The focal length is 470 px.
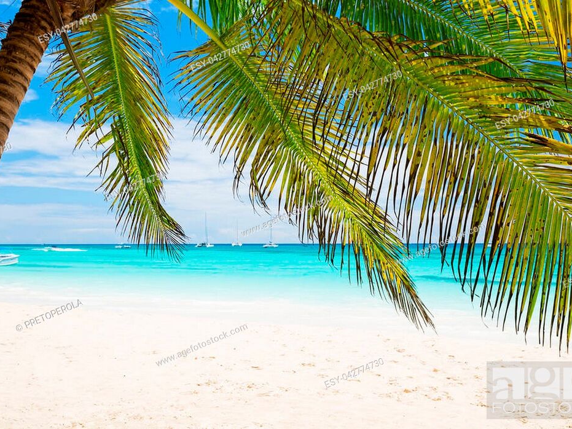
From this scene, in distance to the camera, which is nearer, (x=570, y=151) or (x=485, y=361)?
(x=570, y=151)

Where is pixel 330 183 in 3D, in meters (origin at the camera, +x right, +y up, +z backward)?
(0.38, 0.26, -3.98)

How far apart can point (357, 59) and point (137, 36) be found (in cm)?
349

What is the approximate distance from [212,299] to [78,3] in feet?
65.6

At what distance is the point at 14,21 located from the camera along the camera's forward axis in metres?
2.98

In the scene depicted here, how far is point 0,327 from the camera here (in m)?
9.90

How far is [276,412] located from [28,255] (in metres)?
54.2

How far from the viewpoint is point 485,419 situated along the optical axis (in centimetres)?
530

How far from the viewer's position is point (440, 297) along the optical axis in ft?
72.6

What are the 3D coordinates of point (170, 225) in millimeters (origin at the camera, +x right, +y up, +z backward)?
(-1485, -146, -6092)

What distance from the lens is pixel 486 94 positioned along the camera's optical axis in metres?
2.11

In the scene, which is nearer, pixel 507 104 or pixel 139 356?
pixel 507 104

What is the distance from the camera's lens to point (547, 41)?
2883mm

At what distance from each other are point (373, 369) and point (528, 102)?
20.6 feet

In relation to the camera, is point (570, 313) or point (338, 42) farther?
point (338, 42)

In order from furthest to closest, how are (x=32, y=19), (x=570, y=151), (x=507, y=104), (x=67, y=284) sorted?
(x=67, y=284) → (x=32, y=19) → (x=507, y=104) → (x=570, y=151)

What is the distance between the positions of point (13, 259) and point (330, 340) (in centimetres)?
3590

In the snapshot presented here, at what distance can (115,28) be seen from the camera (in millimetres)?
4686

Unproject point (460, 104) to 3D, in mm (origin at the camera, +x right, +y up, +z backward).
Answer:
(755, 475, -2050)

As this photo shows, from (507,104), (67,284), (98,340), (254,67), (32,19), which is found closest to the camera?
(507,104)

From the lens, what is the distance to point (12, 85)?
2824 mm

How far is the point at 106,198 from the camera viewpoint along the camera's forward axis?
5886mm

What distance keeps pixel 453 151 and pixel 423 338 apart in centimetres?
915
